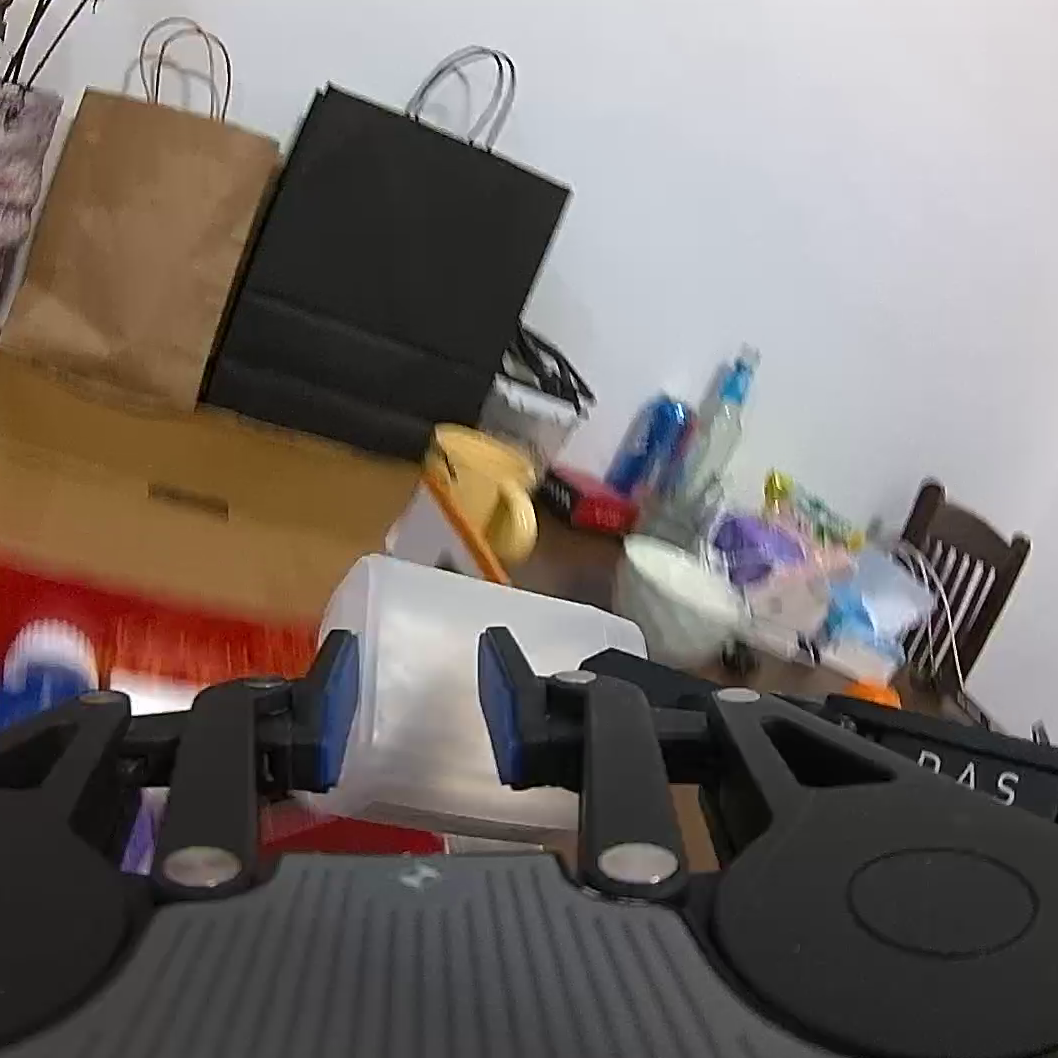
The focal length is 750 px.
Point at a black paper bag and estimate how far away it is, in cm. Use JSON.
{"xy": [387, 269], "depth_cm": 65.3}
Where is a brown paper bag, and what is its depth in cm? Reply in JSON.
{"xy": [137, 259], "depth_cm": 63.4}
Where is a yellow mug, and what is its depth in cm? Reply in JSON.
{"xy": [497, 489], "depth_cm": 60.5}
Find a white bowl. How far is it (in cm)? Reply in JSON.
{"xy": [677, 599], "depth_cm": 52.6}
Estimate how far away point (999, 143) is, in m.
0.853
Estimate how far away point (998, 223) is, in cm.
90.7
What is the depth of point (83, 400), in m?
0.456
